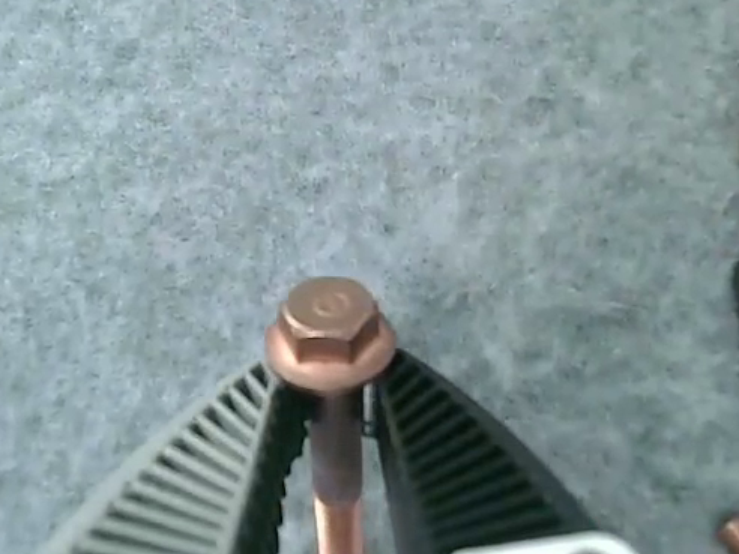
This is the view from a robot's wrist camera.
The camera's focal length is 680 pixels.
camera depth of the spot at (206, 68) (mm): 213
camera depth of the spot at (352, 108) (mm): 205
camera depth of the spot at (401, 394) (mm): 108
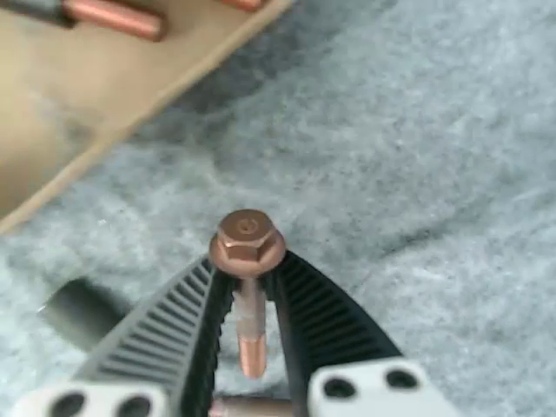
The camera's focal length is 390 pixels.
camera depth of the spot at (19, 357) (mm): 169
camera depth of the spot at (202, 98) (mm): 139
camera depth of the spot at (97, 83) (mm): 135
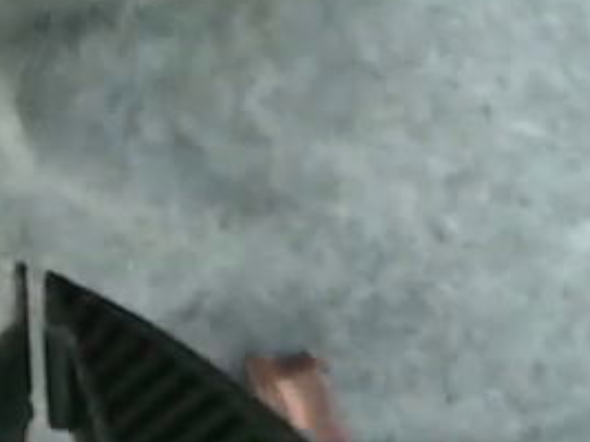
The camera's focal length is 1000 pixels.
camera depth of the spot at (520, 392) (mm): 159
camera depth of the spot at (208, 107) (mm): 141
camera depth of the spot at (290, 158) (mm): 145
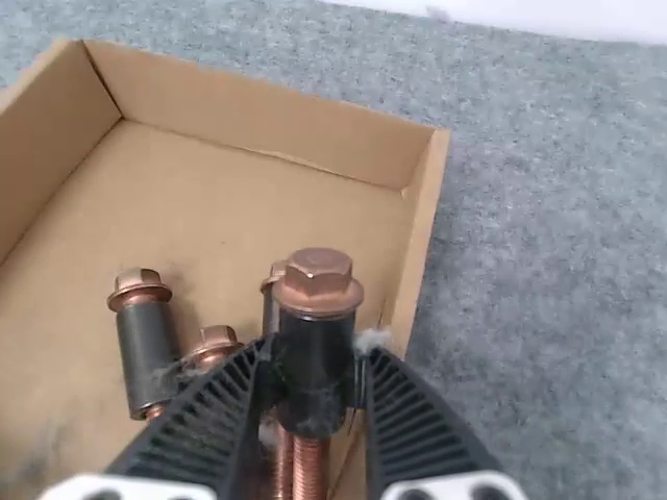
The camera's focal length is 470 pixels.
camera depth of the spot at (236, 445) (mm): 83
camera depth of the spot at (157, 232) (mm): 183
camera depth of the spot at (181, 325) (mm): 166
